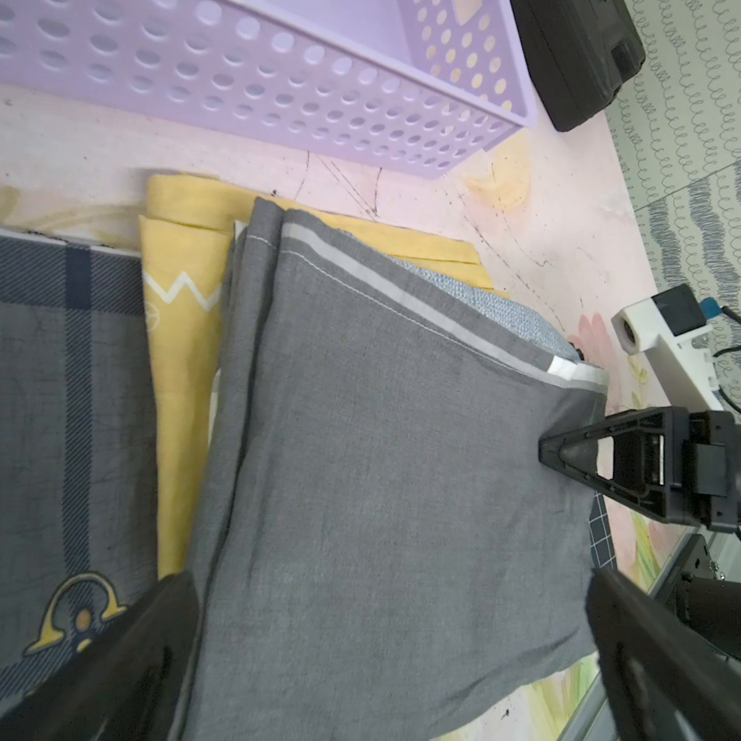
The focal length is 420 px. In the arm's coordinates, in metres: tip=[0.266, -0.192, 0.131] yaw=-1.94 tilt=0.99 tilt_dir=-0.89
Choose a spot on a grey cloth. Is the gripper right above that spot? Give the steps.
Grey cloth: at (389, 559)
Spot straight below the gripper: (269, 568)
Error right in the image ≈ 0.056 m
Error up in the image ≈ 0.000 m
Image right, in the arm's axes = (cos(yaw), sin(yaw)) = (cos(-1.94), sin(-1.94)) = (-0.361, -0.933)
Image up, in the arm's axes = (-sin(yaw), cos(yaw)) = (0.933, -0.361)
Move = error right * image right + error up * image up = 0.056 * (-0.361, -0.933) + 0.000 * (0.933, -0.361) = (-0.020, -0.052) m
New position = tip + move = (0.266, -0.192) + (-0.020, -0.052) = (0.246, -0.244) m
Distance to move = sqrt((-0.020)^2 + (-0.052)^2) = 0.056 m
Lined up (within 0.02 m)? 0.056 >= 0.02, so no
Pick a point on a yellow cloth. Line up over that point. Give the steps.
Yellow cloth: at (196, 209)
Spot straight below the gripper: (269, 568)
Error right in the image ≈ -0.043 m
Error up in the image ≈ 0.136 m
Image right, in the arm's axes = (cos(yaw), sin(yaw)) = (cos(-1.94), sin(-1.94)) = (-0.361, -0.933)
Image up, in the arm's axes = (-sin(yaw), cos(yaw)) = (0.933, -0.361)
Move = error right * image right + error up * image up = -0.043 * (-0.361, -0.933) + 0.136 * (0.933, -0.361) = (0.142, -0.009) m
New position = tip + move = (0.266, -0.192) + (0.142, -0.009) = (0.408, -0.201) m
Distance to move = sqrt(0.142^2 + (-0.009)^2) = 0.142 m
Already lined up (within 0.02 m)? 0.142 >= 0.02, so no
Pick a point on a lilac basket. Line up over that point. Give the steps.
Lilac basket: at (389, 83)
Spot straight below the gripper: (269, 568)
Error right in the image ≈ 0.024 m
Error up in the image ≈ 0.204 m
Image right, in the arm's axes = (cos(yaw), sin(yaw)) = (cos(-1.94), sin(-1.94)) = (-0.361, -0.933)
Image up, in the arm's axes = (-sin(yaw), cos(yaw)) = (0.933, -0.361)
Move = error right * image right + error up * image up = 0.024 * (-0.361, -0.933) + 0.204 * (0.933, -0.361) = (0.182, -0.096) m
New position = tip + move = (0.266, -0.192) + (0.182, -0.096) = (0.448, -0.288) m
Distance to move = sqrt(0.182^2 + (-0.096)^2) = 0.206 m
Already lined up (within 0.02 m)? 0.206 >= 0.02, so no
